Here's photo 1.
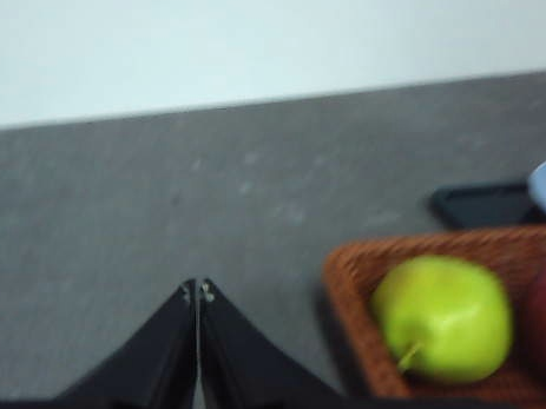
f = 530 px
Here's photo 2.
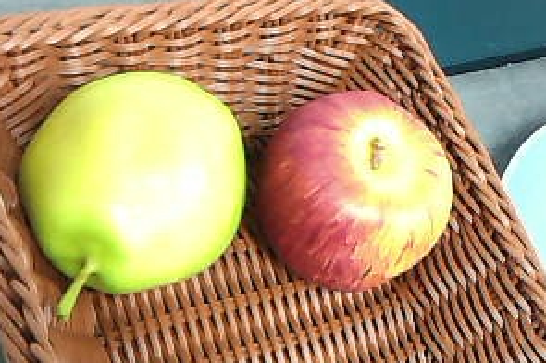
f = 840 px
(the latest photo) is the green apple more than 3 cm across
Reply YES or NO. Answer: YES
